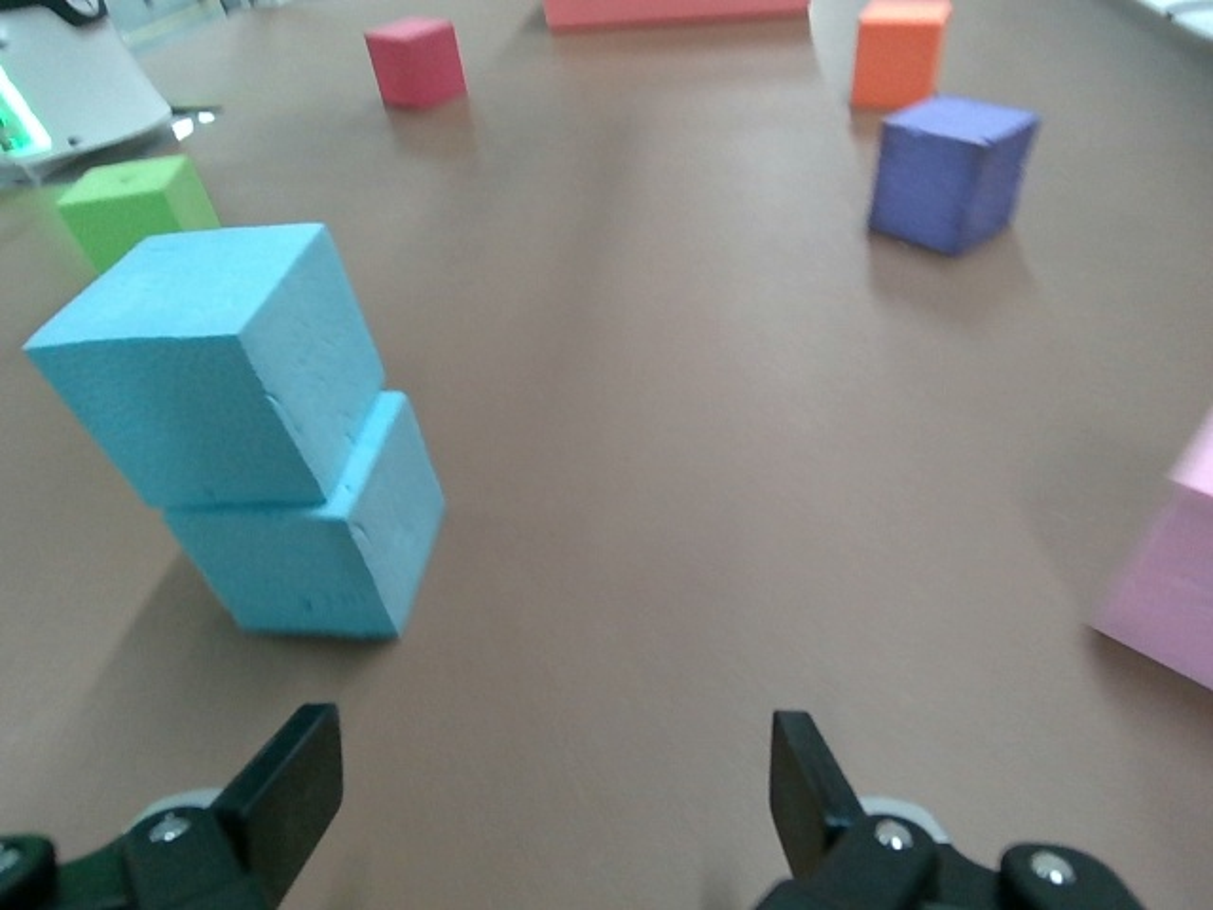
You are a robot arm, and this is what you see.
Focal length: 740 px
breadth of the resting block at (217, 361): 0.083 metres.
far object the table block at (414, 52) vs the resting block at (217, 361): The table block.
